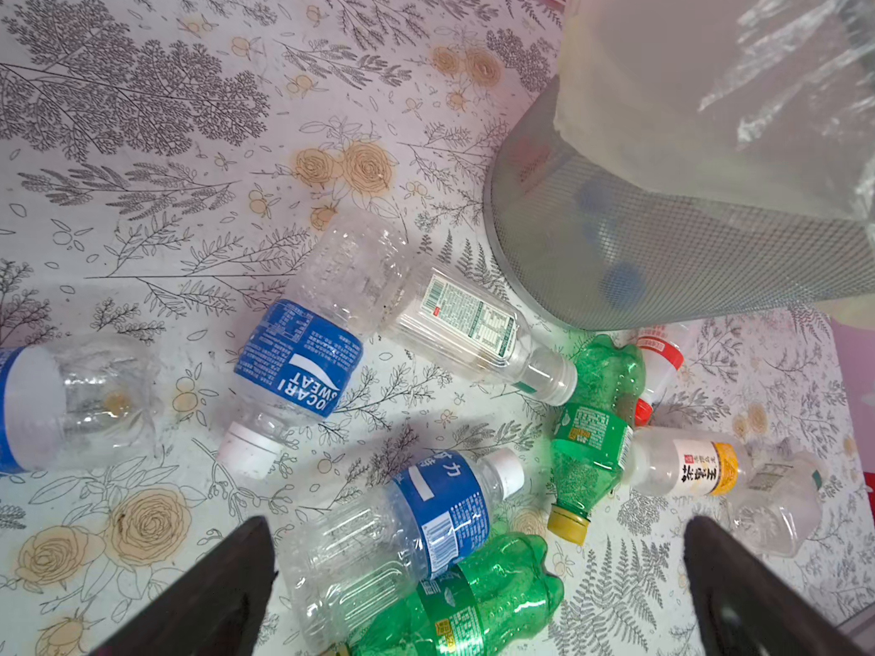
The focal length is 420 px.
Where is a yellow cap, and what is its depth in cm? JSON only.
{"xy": [565, 523], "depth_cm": 32.9}
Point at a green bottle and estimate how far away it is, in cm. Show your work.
Location: (590, 445)
Endpoints: (557, 430), (627, 449)
Span in the image = √((627 - 557)² + (449 - 430)²) = 73 px
Actual span ≈ 5.7 cm
Depth = focal length × actual span / span in the image = 420 × 5.7 / 73 = 32.8 cm
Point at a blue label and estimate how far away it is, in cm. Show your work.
Location: (301, 355)
Endpoints: (254, 331), (347, 382)
Span in the image = √((347 - 254)² + (382 - 331)²) = 106 px
Actual span ≈ 5.9 cm
Depth = focal length × actual span / span in the image = 420 × 5.9 / 106 = 23.4 cm
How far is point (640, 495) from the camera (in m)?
0.420
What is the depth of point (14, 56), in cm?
25.6
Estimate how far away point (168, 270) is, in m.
0.272
